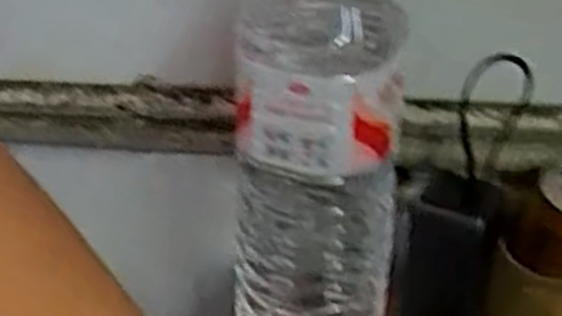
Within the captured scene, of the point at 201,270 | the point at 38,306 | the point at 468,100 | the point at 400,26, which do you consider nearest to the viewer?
the point at 38,306

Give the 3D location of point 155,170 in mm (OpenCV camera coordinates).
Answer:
(-103, 11, 723)

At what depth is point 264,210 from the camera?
56.8 centimetres

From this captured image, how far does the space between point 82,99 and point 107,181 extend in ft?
0.34

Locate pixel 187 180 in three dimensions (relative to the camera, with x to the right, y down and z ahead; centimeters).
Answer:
(-7.4, 1.8, 71.2)

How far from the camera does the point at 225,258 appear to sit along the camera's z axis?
2.453 ft

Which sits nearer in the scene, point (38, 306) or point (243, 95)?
point (38, 306)

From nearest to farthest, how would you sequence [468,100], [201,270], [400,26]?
[400,26]
[468,100]
[201,270]

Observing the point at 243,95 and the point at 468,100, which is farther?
the point at 468,100

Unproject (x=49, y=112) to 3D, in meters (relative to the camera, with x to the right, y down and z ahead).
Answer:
(-0.179, -0.035, 0.678)

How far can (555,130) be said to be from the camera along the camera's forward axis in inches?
26.37

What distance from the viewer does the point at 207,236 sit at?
0.74 meters

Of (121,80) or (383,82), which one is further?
(121,80)

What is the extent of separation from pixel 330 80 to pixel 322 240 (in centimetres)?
11.5

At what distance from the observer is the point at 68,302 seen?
344 mm

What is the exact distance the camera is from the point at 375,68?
50.2 centimetres

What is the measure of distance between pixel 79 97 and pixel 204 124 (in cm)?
10.0

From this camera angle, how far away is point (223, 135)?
666 mm

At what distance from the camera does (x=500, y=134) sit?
667mm

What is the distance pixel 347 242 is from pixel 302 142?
8.2 centimetres

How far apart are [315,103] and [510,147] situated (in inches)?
8.80

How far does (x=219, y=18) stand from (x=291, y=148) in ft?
0.45

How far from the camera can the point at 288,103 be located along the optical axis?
0.51 m
